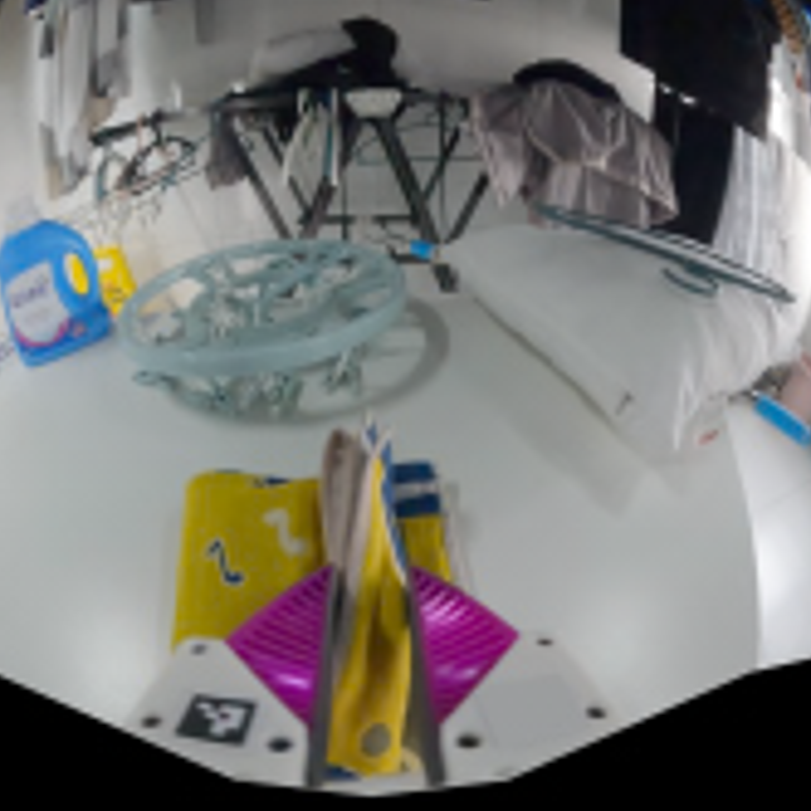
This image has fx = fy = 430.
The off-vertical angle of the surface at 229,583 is 85°.
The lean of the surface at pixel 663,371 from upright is 43°.
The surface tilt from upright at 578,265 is 65°.
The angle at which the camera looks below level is 39°.
